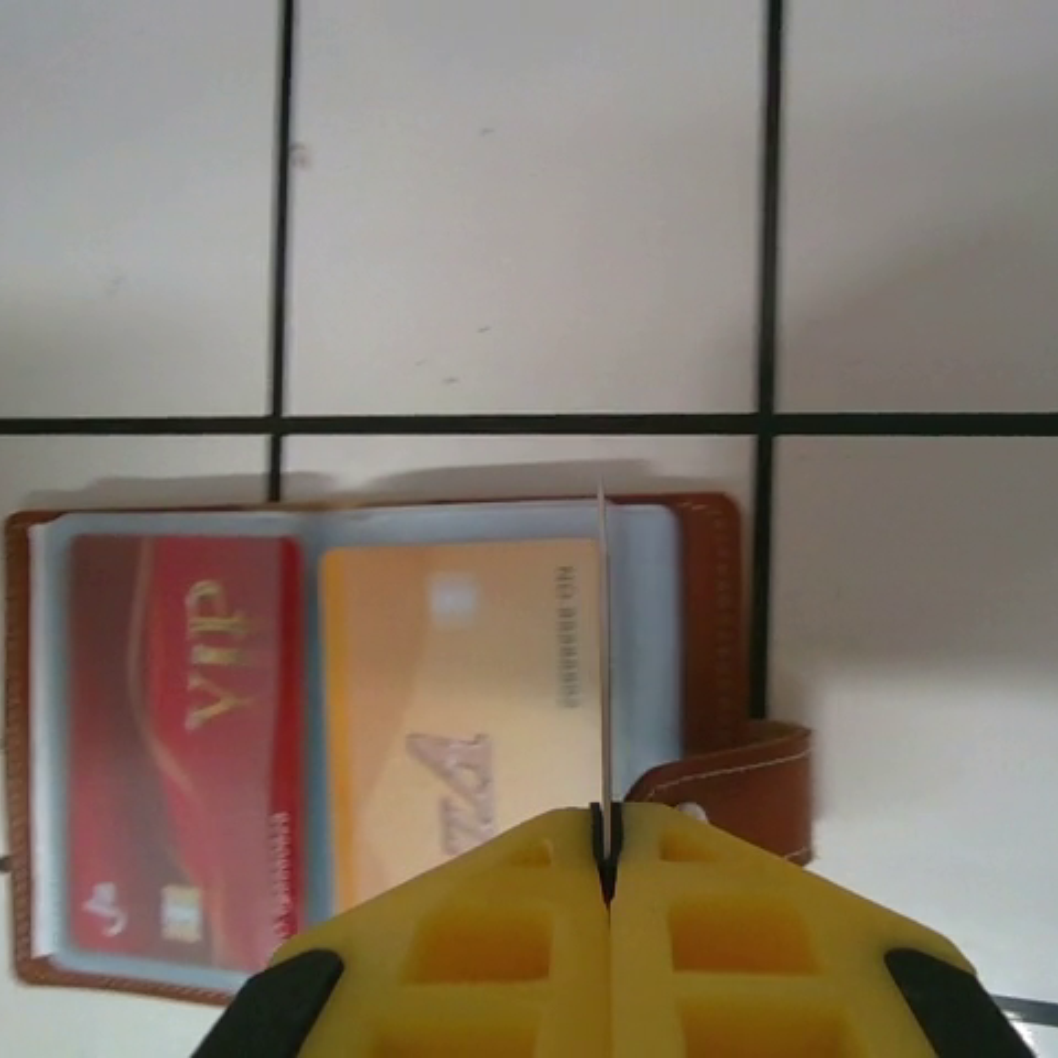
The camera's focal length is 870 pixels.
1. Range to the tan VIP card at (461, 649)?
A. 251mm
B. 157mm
B
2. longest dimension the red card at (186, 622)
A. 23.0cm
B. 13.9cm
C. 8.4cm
C
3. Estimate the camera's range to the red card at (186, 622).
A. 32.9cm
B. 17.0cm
B
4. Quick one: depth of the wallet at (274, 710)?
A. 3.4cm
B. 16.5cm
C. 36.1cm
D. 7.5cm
B
